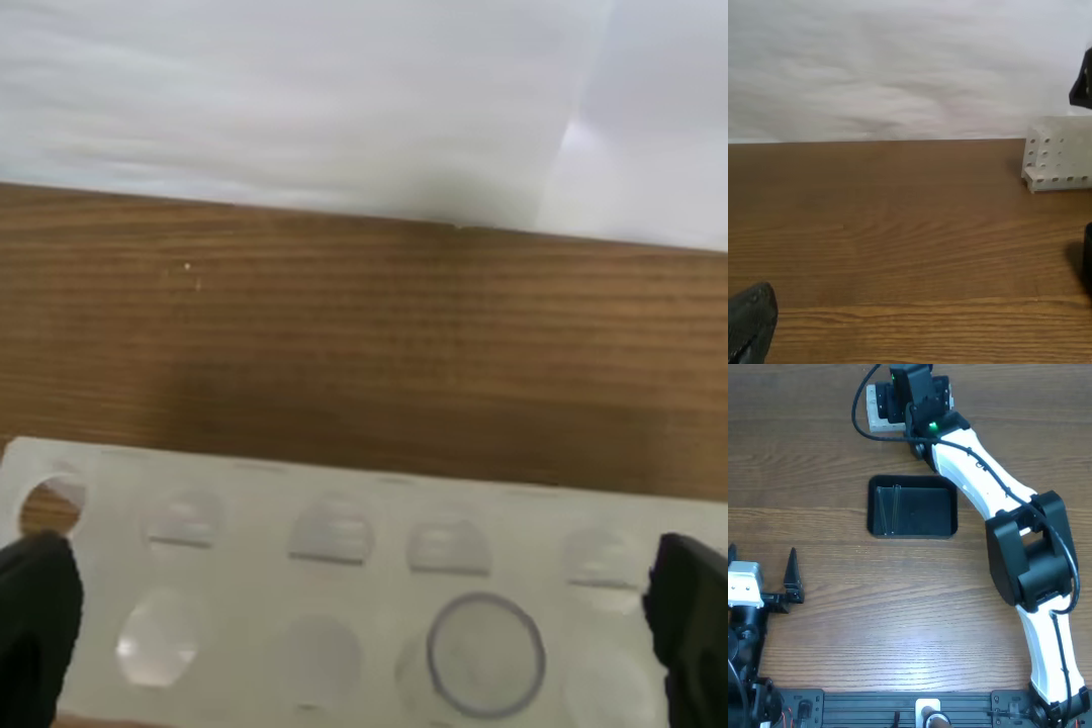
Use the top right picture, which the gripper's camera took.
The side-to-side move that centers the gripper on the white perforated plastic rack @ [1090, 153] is 19.2 cm to the right.
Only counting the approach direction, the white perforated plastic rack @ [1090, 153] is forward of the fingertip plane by 36.0 cm.
